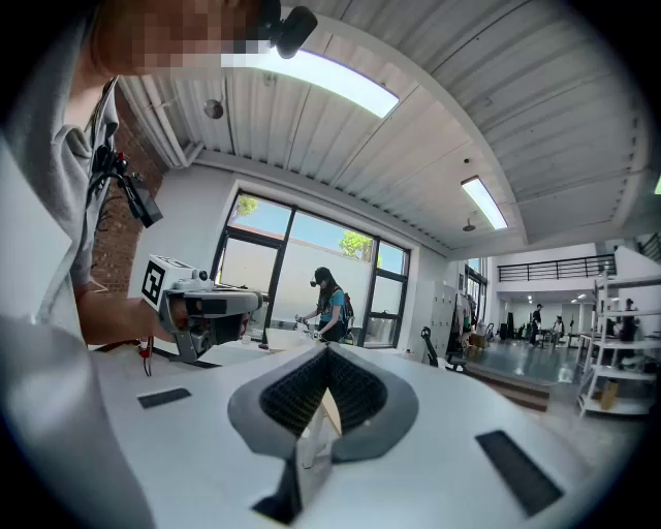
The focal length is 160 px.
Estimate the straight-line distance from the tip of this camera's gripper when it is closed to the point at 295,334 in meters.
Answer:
1.862

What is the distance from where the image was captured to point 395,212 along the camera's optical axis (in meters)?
2.592

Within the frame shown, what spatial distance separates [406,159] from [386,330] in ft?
9.853

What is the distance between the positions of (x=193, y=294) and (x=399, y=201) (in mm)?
2692

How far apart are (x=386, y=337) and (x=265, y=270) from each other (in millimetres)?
2714

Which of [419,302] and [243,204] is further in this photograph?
[419,302]

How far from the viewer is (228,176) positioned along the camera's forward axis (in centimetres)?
181.8

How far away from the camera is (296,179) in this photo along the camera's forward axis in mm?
2063

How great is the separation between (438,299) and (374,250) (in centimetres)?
153.7

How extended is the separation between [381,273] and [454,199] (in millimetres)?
1796

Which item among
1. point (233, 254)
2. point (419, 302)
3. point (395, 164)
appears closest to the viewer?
point (395, 164)

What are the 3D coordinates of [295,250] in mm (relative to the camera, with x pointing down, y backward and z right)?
(-260, -2416, -533)

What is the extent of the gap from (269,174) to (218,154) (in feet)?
2.718

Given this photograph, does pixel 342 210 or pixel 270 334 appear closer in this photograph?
pixel 270 334

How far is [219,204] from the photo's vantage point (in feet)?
5.813

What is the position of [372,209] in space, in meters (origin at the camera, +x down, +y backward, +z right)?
(-0.989, -2.529, 0.726)

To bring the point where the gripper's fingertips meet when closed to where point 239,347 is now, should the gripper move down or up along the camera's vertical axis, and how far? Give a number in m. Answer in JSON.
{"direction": "down", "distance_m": 1.005}

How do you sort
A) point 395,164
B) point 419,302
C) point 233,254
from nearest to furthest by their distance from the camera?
point 395,164
point 233,254
point 419,302

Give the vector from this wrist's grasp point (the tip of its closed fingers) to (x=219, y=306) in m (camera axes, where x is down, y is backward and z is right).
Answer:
(-0.004, -0.061, -0.129)

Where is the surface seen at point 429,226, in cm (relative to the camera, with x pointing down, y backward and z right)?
(-79.6, -273.4, 196.0)

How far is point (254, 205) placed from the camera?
221.3cm

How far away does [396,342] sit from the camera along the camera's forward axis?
299.8cm

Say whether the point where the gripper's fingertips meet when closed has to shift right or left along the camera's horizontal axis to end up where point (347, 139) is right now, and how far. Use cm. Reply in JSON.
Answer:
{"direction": "right", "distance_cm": 19.7}

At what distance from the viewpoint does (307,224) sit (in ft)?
8.294

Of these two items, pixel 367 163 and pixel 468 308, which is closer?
pixel 367 163

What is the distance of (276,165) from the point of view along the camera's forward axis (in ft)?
6.388

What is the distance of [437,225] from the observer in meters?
2.611
